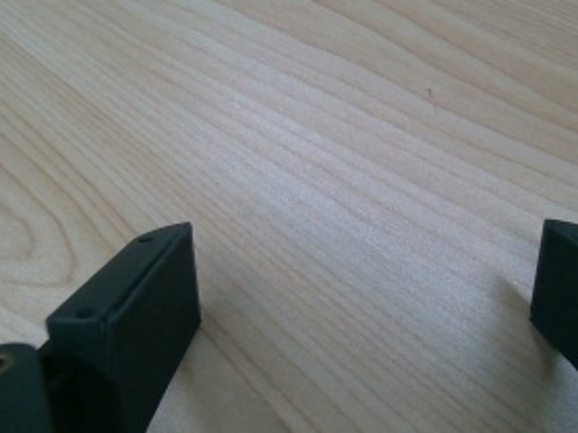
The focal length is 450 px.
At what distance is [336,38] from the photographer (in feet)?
0.48

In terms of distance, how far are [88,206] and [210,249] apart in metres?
0.04

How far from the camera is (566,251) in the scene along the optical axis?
7.6cm

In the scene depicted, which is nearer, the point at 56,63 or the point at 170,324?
the point at 170,324

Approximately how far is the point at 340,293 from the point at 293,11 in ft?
0.33

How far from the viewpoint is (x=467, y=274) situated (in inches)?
4.08

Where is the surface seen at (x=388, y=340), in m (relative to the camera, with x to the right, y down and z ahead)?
(0.022, 0.028, 0.098)

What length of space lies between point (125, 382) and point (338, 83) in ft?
0.34

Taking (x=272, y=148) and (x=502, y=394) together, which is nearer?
(x=502, y=394)

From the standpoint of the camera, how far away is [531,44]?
0.459 feet

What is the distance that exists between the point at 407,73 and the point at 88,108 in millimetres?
96

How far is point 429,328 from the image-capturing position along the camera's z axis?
9.8 centimetres

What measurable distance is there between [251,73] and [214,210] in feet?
0.16

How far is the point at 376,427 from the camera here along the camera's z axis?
8.9cm

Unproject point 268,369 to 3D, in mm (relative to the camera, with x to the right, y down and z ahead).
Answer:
(-4, 33, 97)

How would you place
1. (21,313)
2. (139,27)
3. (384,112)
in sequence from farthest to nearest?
(139,27)
(384,112)
(21,313)

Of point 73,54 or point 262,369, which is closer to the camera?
point 262,369

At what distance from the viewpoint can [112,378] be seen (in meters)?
0.06

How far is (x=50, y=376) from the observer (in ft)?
0.21

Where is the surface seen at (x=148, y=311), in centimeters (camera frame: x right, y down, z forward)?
(-2.2, 1.5, 7.1)

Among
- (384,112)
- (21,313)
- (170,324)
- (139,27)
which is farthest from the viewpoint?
(139,27)

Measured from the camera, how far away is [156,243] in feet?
0.27

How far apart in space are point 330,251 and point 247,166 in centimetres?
3.4
